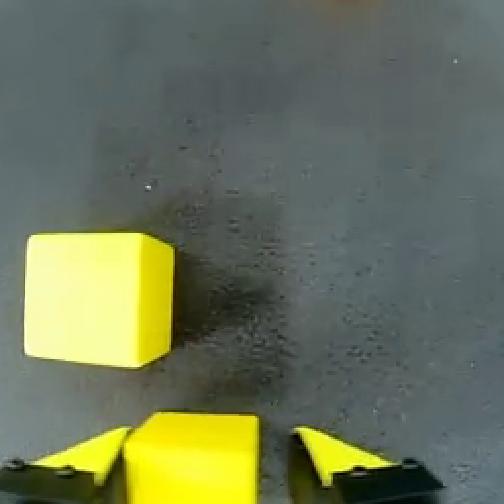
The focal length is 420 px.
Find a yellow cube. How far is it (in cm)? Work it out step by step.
Pixel: (95, 287)
Endpoints: (96, 364), (100, 235)
Size in pixels = √((100 - 96)² + (364 - 235)²) = 129 px
Physical size ≈ 2.8 cm
Distance = focal length · physical size / size in pixels = 420 · 2.8 / 129 = 9.1 cm
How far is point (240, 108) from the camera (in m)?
0.12
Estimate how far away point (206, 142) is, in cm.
11.7
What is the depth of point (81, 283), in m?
0.09
